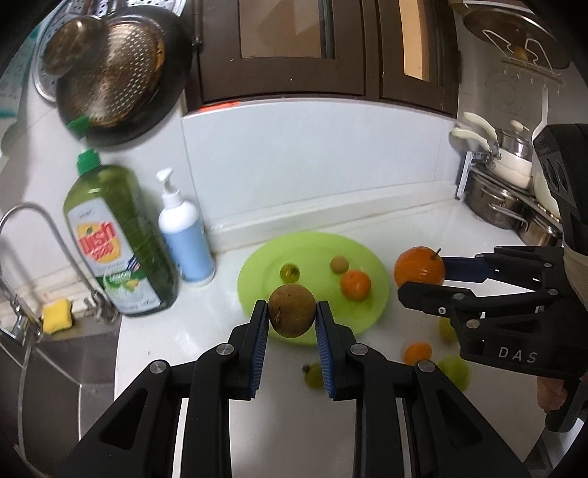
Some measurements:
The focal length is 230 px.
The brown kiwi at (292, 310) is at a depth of 4.2 inches.
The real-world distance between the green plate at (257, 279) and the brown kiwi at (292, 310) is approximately 9.1 inches.
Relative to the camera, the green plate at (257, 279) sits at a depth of 13.0 inches.
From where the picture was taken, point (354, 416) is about 7.2 inches away.
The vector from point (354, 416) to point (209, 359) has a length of 7.9 inches.
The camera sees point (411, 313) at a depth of 11.1 inches.
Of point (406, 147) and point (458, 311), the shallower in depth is point (458, 311).
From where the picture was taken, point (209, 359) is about 2.7 inches away.
